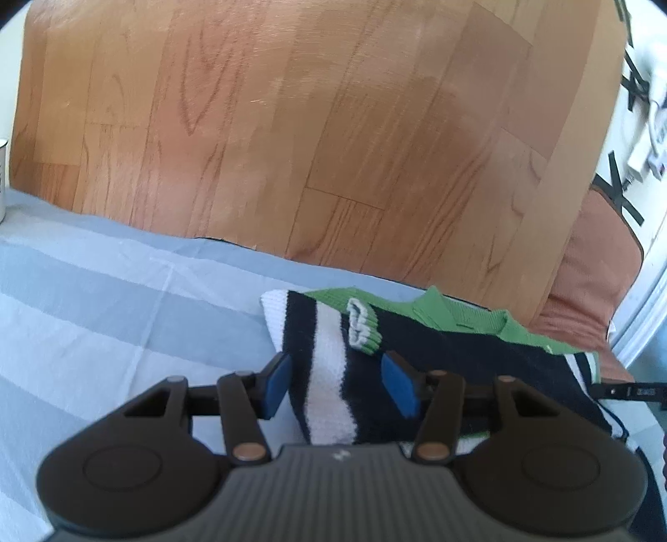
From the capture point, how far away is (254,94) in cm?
24.0

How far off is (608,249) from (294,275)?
491 millimetres

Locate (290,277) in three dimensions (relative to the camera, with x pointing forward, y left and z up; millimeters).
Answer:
(286, 46, 12)

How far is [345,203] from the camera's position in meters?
0.31

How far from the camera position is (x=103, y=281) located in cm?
18.6

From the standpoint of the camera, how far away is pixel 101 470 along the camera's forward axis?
0.141ft

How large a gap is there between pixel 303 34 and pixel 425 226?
0.24m

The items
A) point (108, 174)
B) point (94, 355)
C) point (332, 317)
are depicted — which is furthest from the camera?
point (108, 174)

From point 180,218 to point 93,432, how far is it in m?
0.28

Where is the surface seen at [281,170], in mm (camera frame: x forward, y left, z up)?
(283, 56, 115)

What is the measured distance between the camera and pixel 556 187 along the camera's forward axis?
1.033 feet

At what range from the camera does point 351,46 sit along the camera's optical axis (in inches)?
8.80

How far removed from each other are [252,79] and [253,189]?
110mm

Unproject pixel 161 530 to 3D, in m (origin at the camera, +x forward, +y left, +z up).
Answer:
(0.034, 0.030, -0.040)

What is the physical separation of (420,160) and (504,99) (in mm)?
126

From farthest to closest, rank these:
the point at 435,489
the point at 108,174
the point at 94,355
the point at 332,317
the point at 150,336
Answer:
the point at 108,174 → the point at 332,317 → the point at 150,336 → the point at 94,355 → the point at 435,489

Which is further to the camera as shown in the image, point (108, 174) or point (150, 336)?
point (108, 174)

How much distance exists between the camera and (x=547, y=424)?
60 millimetres

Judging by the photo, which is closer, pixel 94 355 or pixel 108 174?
pixel 94 355

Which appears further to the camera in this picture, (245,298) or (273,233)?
(273,233)

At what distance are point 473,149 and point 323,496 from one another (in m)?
0.34

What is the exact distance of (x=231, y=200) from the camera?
0.946ft

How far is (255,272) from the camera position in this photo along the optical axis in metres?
0.28
